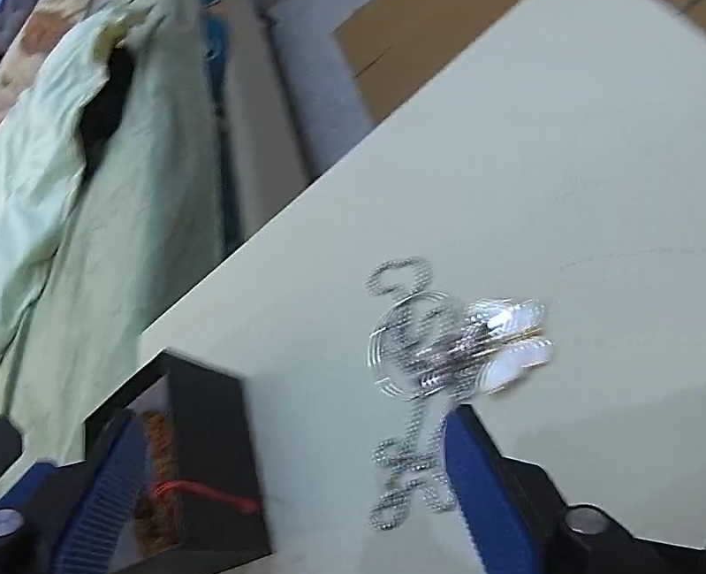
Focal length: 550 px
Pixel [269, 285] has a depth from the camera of 0.36 meters.
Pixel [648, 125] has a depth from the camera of 0.21 meters.
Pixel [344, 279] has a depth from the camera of 0.31 meters.
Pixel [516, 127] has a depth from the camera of 0.26 meters.
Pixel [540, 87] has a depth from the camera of 0.26 meters.
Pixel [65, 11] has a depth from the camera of 1.48 meters.
